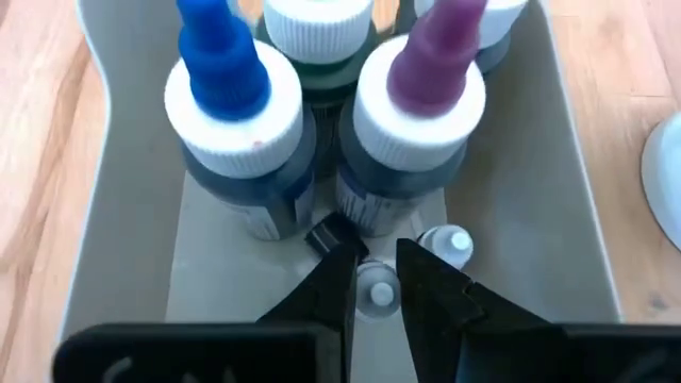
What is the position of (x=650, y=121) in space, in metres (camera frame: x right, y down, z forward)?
(0.157, -0.036, 0.175)

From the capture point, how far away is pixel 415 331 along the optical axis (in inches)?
3.33

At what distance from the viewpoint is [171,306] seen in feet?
0.456

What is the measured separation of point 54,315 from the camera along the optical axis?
0.131 metres

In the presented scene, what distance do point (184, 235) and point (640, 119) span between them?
0.228m

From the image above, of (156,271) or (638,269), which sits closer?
(156,271)

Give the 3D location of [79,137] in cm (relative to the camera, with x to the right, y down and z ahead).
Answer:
(-11.3, -2.4, 14.8)

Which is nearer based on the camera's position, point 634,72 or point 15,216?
point 15,216

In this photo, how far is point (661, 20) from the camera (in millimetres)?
192

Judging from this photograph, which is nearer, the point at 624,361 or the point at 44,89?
the point at 624,361

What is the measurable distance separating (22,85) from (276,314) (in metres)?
0.170

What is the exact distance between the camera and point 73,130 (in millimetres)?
148

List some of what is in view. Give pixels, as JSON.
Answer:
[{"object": "tiny white-capped food coloring bottle", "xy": [375, 290]}, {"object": "blue-tipped bottle", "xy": [236, 117]}]

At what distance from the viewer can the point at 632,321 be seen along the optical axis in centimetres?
15.0

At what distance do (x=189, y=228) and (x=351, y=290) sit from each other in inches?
3.96

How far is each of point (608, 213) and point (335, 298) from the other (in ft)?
0.517

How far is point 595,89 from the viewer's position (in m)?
0.177

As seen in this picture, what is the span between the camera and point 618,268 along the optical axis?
155mm
